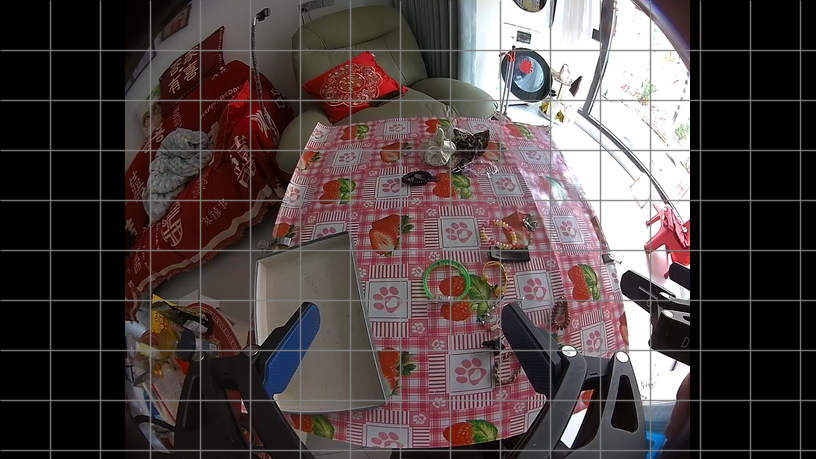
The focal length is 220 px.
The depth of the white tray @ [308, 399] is 25.9 cm.
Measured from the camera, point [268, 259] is 36.8 cm away.
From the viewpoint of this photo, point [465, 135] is 48.5 cm away.
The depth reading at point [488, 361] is 28.5 cm.
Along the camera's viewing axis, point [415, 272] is 36.6 cm out.
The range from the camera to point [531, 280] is 34.1 cm.
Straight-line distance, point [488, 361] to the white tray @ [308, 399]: 29.7 cm.
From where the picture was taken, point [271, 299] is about 35.1 cm away.
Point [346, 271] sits 36.9 cm from the camera.
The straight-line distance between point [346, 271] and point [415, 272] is 12.1 cm.
